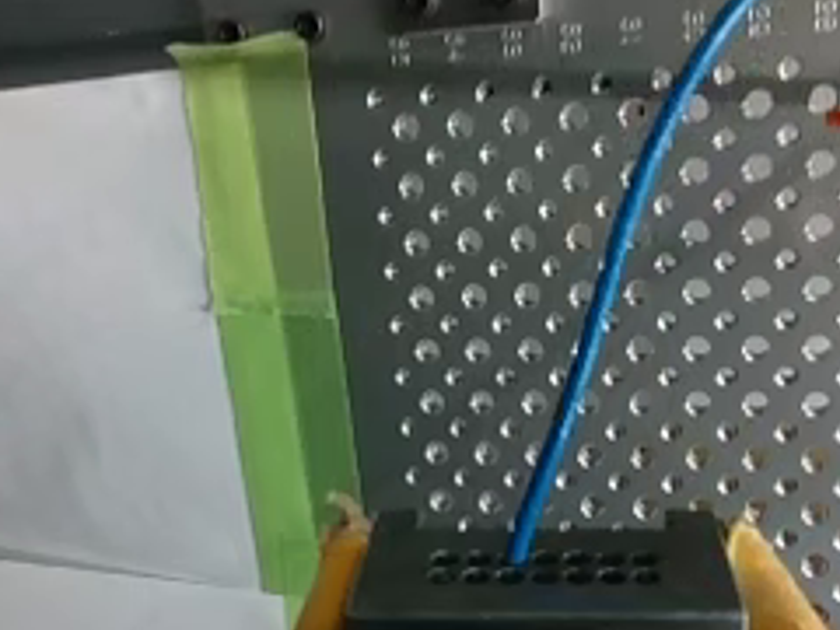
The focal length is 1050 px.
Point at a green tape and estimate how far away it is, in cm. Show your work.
Location: (278, 323)
Opposite edges: (239, 44), (314, 546)
Apparent span = √((314 - 239)² + (546 - 44)²) = 508 px
Real span ≈ 19.2 cm
Distance = focal length × real span / apparent span = 1050 × 19.2 / 508 = 39.7 cm
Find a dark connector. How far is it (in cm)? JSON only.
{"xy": [544, 579], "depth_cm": 11.4}
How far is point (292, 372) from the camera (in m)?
0.41
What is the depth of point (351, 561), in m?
0.12
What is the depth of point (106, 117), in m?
0.39
